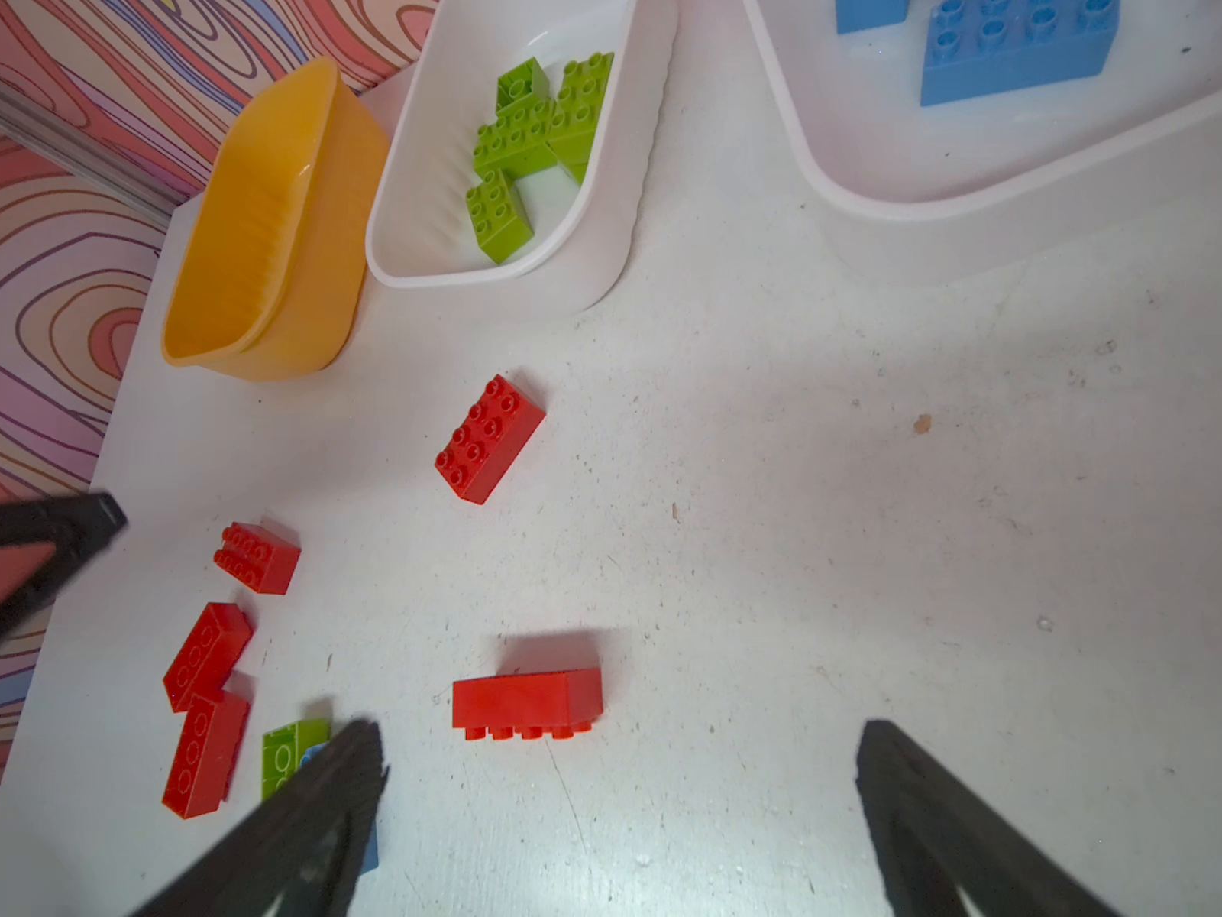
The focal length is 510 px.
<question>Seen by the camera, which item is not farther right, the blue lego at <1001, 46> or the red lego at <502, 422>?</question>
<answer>the red lego</answer>
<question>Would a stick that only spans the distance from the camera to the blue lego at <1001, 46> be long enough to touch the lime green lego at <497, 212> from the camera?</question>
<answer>no</answer>
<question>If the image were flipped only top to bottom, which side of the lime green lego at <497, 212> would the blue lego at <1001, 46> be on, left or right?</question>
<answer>right</answer>
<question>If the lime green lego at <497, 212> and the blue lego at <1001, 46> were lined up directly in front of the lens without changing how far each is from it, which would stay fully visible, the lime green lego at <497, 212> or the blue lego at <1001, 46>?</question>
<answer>the blue lego</answer>
